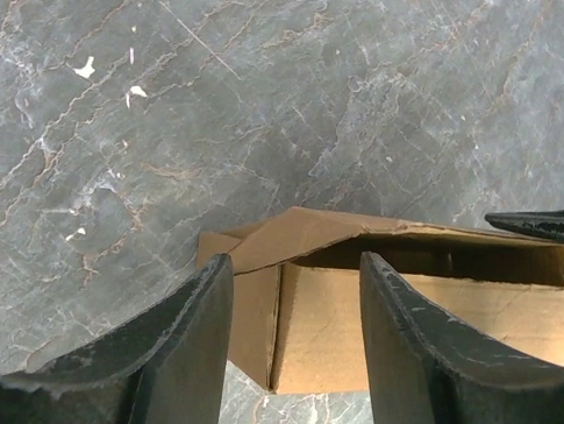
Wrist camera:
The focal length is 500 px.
**Question:** Distance of the surface at (63, 338) from the lens? Reply in plain English.
**Answer:** I'd estimate 9.2 inches.

**Question:** Report the point-to-point distance between the surface at (56, 121) and the surface at (112, 47). Reply in plain English.
**Answer:** The distance is about 1.8 inches.

**Question:** The surface at (219, 388) — depth? Reply in plain English.
**Answer:** Maybe 4.7 inches.

**Question:** What's the distance to the surface at (73, 93) from the camera position? Reply in plain English.
**Answer:** Looks like 9.2 inches.

**Question:** Estimate the camera's range to the surface at (221, 198). Reply in plain English.
**Answer:** Close to 10.6 inches.

**Question:** What depth does the camera see the surface at (56, 121) at? Reply in plain English.
**Answer:** 9.1 inches, roughly.

**Question:** Need depth of the surface at (358, 412) from the camera. Reply in plain English.
**Answer:** 12.2 inches or so.

**Question:** I'd like the distance from the camera to the surface at (112, 47). Reply in plain English.
**Answer:** Approximately 9.5 inches.

